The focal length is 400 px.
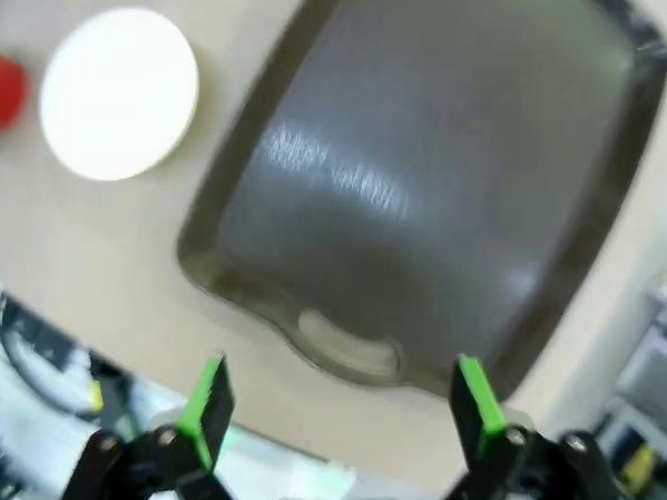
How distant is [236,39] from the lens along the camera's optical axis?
0.254 metres

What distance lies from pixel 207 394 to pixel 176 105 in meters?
0.176

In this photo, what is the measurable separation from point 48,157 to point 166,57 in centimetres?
14.7

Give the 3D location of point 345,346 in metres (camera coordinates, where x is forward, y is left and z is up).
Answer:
(0.304, -0.009, -0.074)

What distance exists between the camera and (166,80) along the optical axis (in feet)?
0.702

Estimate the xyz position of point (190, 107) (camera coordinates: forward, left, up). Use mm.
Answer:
(219, 84, 84)

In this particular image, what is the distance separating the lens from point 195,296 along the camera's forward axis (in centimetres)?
29.4

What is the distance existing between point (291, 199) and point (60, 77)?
0.186m

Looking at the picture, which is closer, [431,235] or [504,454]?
[504,454]

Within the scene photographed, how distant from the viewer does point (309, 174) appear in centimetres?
27.5

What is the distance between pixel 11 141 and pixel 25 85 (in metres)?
0.050

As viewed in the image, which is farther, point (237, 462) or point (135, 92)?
point (237, 462)

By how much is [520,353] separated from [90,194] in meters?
0.367

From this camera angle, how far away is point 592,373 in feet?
4.057

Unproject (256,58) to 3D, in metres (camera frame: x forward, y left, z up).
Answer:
(0.258, 0.054, 0.134)

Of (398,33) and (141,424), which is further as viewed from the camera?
(141,424)

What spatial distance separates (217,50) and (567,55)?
0.885ft

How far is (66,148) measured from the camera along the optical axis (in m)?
0.218

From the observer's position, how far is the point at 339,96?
0.264 m

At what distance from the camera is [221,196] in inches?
10.54

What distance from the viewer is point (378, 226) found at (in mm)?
285

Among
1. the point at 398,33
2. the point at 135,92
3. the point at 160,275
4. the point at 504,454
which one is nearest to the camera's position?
the point at 504,454

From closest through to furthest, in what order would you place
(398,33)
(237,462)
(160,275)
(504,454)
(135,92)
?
(504,454)
(135,92)
(398,33)
(160,275)
(237,462)
